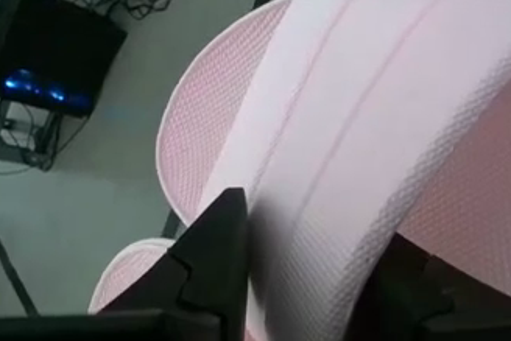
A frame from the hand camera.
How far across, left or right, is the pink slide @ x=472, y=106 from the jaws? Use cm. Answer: 2.4 centimetres right, roughly.
